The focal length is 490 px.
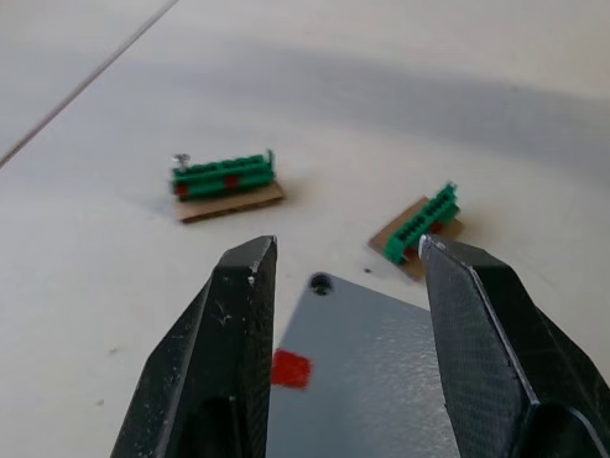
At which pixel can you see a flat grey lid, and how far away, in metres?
(376, 399), 0.126 metres

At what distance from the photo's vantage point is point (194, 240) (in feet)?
0.720

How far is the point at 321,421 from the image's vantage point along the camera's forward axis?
12.1cm

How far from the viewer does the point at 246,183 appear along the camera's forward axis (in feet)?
0.751

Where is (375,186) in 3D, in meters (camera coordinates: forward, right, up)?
(0.253, 0.036, 0.022)

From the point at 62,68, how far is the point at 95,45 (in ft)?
0.103

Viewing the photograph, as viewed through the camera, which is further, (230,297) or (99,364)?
(99,364)

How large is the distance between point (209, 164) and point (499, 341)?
18.1 cm

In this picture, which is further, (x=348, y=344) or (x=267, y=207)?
(x=267, y=207)

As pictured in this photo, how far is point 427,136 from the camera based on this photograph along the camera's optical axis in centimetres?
28.4

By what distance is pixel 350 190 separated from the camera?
0.820ft

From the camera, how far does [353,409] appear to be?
12.4 centimetres

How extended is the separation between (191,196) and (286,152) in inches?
2.42

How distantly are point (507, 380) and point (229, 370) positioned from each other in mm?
36

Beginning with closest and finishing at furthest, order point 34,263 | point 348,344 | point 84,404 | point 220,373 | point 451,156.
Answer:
1. point 220,373
2. point 348,344
3. point 84,404
4. point 34,263
5. point 451,156

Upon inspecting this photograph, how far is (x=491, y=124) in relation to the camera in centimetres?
29.7

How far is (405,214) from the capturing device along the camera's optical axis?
0.787ft

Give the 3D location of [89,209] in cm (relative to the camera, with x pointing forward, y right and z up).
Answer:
(22.5, -10.0, 0.9)
